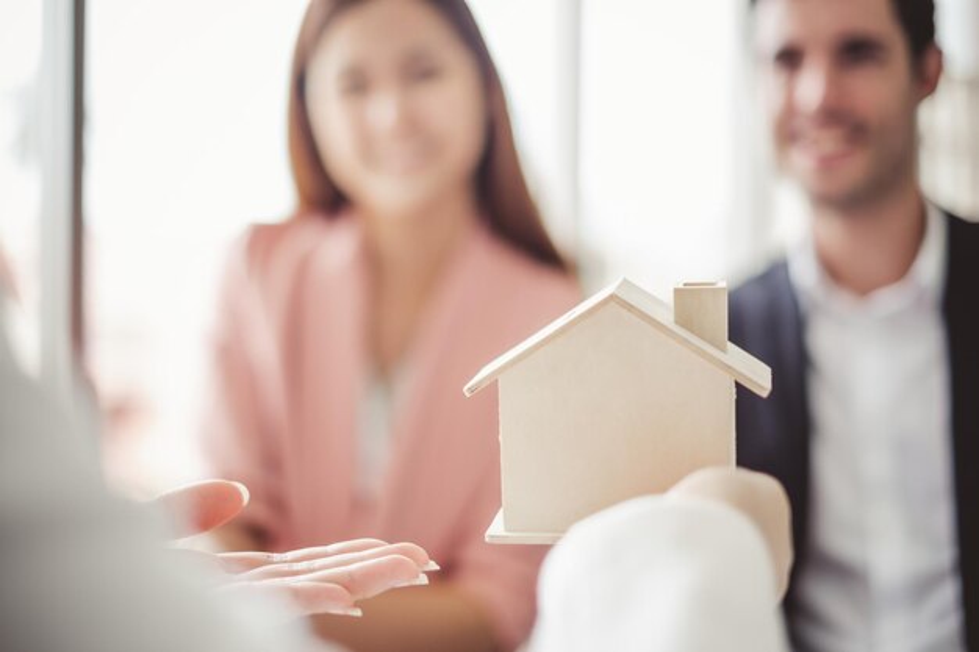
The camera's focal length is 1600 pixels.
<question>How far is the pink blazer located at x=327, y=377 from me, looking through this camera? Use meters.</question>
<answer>1.87 meters</answer>
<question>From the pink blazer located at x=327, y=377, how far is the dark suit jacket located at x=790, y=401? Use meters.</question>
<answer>0.57 meters</answer>
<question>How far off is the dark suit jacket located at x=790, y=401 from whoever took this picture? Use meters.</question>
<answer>1.58 meters</answer>
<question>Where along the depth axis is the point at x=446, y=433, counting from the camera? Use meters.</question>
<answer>1.81 meters</answer>
